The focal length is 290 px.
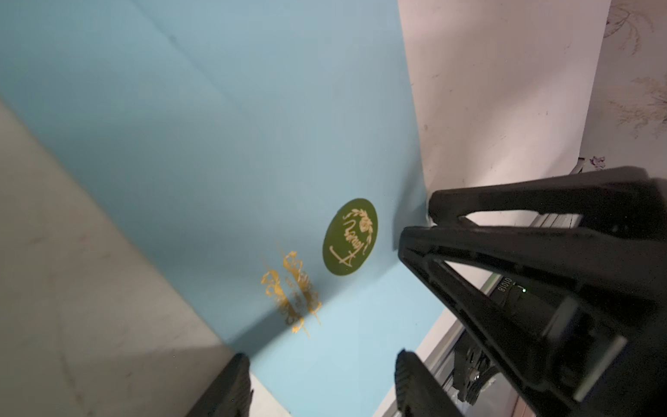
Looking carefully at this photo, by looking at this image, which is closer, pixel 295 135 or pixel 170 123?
pixel 170 123

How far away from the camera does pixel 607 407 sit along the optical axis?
8.3cm

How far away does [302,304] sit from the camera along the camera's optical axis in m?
0.104

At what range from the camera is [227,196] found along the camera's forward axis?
0.241ft

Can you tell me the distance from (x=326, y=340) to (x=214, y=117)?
0.297 feet

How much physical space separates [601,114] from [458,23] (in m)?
0.505

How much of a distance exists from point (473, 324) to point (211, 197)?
107mm

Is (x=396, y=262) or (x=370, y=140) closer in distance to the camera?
(x=370, y=140)

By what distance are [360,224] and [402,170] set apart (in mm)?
30

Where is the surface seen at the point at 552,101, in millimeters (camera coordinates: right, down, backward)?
(204, -93, -273)

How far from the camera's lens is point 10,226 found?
49 mm

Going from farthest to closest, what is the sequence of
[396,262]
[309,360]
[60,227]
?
[396,262] → [309,360] → [60,227]

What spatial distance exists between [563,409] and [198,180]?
12.9 centimetres

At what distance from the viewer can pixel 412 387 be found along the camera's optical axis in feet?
0.267

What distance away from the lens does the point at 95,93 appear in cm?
5.2

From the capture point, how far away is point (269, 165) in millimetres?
79

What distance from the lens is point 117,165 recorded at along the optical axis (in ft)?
0.187

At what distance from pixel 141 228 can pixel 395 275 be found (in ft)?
0.369

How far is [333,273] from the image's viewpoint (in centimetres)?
11.1

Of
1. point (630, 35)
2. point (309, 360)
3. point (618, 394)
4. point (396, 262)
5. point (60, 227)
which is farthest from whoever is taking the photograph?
point (630, 35)

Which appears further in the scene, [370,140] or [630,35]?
[630,35]

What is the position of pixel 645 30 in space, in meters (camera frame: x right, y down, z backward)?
(0.426, -0.227, -0.401)

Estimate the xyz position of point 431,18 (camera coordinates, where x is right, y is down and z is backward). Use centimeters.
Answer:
(3.7, -6.7, -10.8)
